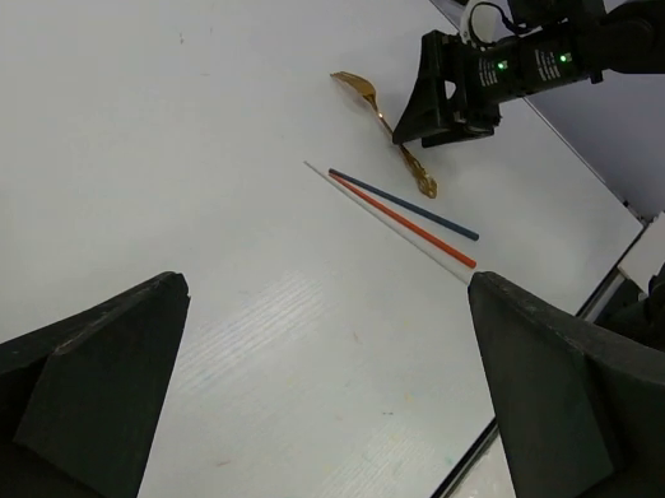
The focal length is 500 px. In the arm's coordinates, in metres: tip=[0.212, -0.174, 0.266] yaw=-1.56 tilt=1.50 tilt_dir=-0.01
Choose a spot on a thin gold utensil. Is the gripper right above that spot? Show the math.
Thin gold utensil: pixel (426, 184)
Where the gripper would land: (196, 446)
Gap right in the picture ≈ 0.207 m
Gap up in the picture ≈ 0.295 m
Picture right, in the arm's axes = (cos(yaw), sin(yaw)) = (cos(-1.56), sin(-1.56)) = (0.011, -1.000)
Picture up, in the arm's axes = (-sin(yaw), cos(yaw)) = (1.000, 0.011)
Move = gap right * picture right + gap up * picture up = 0.207 * (0.011, -1.000) + 0.295 * (1.000, 0.011) = (0.297, -0.204) m
Goal = tip + move = (0.212, -0.174) + (0.297, -0.204) = (0.509, -0.378) m
Distance to move = sqrt(0.297^2 + (-0.204)^2) = 0.360 m
Lined up (within 0.02 m)? 0.360 >= 0.02, so no
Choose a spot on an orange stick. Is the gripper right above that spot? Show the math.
Orange stick: pixel (398, 218)
Where the gripper would land: (196, 446)
Gap right in the picture ≈ 0.171 m
Gap up in the picture ≈ 0.239 m
Picture right, in the arm's axes = (cos(yaw), sin(yaw)) = (cos(-1.56), sin(-1.56)) = (0.011, -1.000)
Picture up, in the arm's axes = (-sin(yaw), cos(yaw)) = (1.000, 0.011)
Move = gap right * picture right + gap up * picture up = 0.171 * (0.011, -1.000) + 0.239 * (1.000, 0.011) = (0.241, -0.168) m
Goal = tip + move = (0.212, -0.174) + (0.241, -0.168) = (0.453, -0.342) m
Distance to move = sqrt(0.241^2 + (-0.168)^2) = 0.294 m
Lined up (within 0.02 m)? 0.294 >= 0.02, so no
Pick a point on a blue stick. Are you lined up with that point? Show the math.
Blue stick: pixel (442, 222)
Where the gripper would land: (196, 446)
Gap right in the picture ≈ 0.227 m
Gap up in the picture ≈ 0.249 m
Picture right, in the arm's axes = (cos(yaw), sin(yaw)) = (cos(-1.56), sin(-1.56)) = (0.011, -1.000)
Picture up, in the arm's axes = (-sin(yaw), cos(yaw)) = (1.000, 0.011)
Move = gap right * picture right + gap up * picture up = 0.227 * (0.011, -1.000) + 0.249 * (1.000, 0.011) = (0.251, -0.224) m
Goal = tip + move = (0.212, -0.174) + (0.251, -0.224) = (0.463, -0.398) m
Distance to move = sqrt(0.251^2 + (-0.224)^2) = 0.336 m
Lined up (within 0.02 m)? 0.336 >= 0.02, so no
